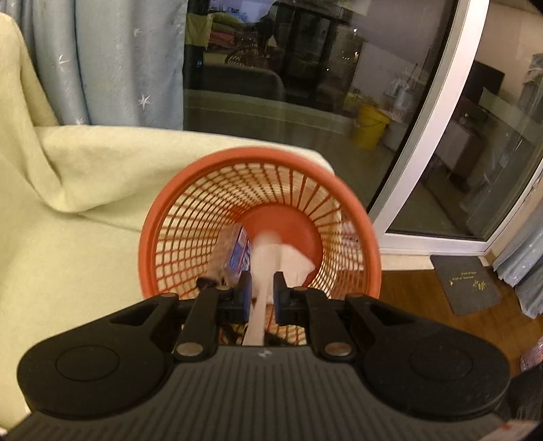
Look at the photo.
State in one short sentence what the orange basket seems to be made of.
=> The orange basket seems to be made of plastic.
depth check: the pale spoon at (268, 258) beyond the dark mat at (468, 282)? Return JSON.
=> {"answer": false}
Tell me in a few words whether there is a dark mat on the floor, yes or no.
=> Yes, there is.
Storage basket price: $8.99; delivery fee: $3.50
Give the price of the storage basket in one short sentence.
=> The storage basket costs $8.99.
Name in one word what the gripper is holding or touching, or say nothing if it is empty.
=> Spoon
